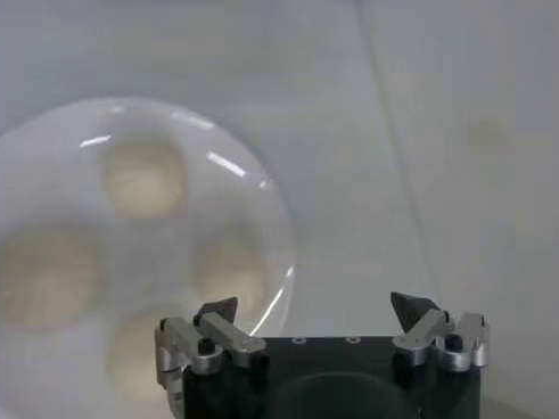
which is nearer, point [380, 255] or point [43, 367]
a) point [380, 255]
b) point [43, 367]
b)
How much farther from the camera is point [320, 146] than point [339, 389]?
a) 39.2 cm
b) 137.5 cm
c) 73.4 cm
a)
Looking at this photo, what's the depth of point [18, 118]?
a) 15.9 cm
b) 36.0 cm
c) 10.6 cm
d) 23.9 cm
b)
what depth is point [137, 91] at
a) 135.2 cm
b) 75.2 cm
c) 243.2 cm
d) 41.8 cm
d)
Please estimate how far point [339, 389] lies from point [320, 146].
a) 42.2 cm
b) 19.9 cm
a)
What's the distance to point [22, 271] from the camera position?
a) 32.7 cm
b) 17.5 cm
a)
